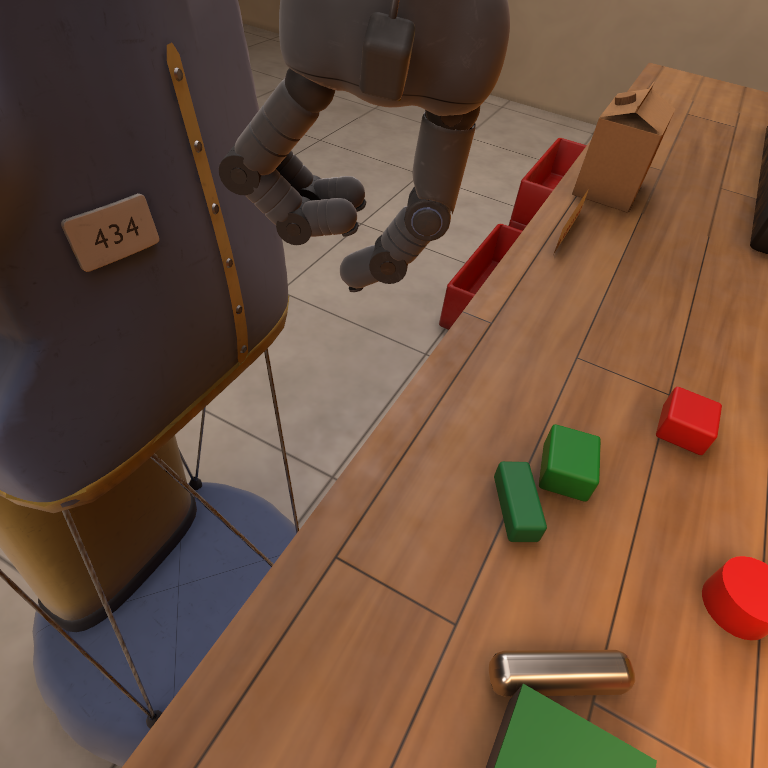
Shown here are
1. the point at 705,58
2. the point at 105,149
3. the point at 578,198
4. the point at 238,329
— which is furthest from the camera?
the point at 705,58

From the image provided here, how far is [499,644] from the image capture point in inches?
17.47

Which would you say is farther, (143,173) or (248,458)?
(248,458)

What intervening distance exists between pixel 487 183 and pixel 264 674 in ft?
9.347

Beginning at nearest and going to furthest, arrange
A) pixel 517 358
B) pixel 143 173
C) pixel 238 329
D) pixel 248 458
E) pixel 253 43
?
pixel 143 173, pixel 238 329, pixel 517 358, pixel 248 458, pixel 253 43

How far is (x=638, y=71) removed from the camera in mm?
3351

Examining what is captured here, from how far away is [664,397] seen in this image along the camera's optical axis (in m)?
0.657

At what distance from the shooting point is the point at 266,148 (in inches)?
12.03

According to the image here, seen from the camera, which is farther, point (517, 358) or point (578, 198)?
point (578, 198)

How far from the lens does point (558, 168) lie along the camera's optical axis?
8.498 ft

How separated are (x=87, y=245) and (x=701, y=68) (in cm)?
379.1

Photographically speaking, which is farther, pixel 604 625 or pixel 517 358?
pixel 517 358

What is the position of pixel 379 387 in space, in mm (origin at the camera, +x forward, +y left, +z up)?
(1837, 14, -11)

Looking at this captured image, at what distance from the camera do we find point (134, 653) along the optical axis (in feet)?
3.393

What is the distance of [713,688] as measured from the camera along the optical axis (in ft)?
1.433

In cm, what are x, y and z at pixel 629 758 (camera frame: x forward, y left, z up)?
(36.4, -15.5, -23.7)

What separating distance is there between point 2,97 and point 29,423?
233 mm

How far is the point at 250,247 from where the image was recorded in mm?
600

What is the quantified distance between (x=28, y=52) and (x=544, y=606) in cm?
53.2

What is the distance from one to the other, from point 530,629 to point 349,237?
2.155m

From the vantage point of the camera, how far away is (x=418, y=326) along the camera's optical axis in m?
2.069

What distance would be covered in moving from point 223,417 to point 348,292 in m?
0.734

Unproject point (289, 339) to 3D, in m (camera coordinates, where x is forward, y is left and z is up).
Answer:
(1.952, 0.320, 0.151)
